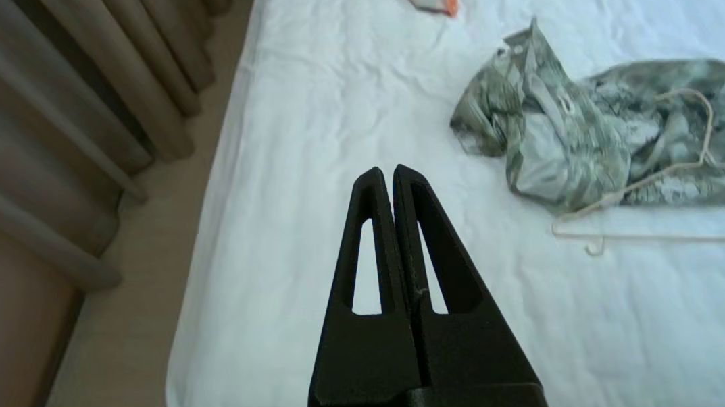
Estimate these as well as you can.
camera range to the shirt at (565,136)	64.5 centimeters.
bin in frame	No.
the surface at (596,288) distance from lens	56.1 centimeters.
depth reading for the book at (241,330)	No book in this image.
